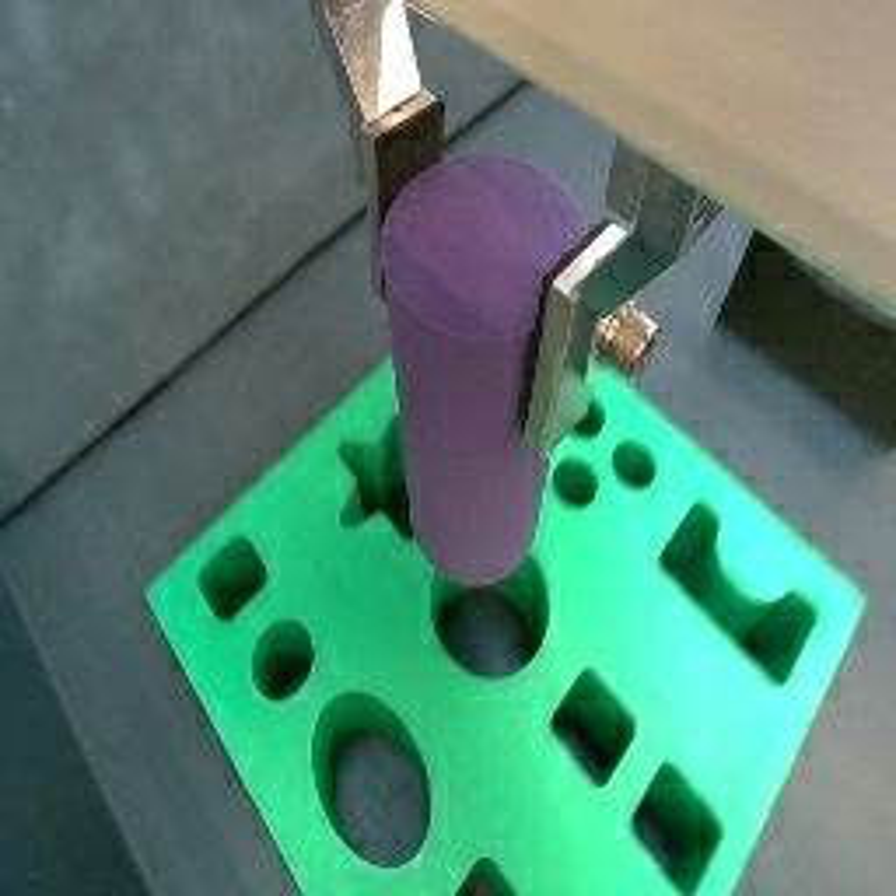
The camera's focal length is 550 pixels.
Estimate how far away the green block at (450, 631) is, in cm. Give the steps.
Real size ~ 29.7 cm
Opposite edges: (166, 631), (852, 631)
Size in the image = 852 - 166 = 686 px
Depth = focal length * real size / size in the image = 550 * 29.7 / 686 = 23.8 cm
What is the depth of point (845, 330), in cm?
31.4
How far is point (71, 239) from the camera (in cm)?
32.0
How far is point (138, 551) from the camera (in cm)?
30.9
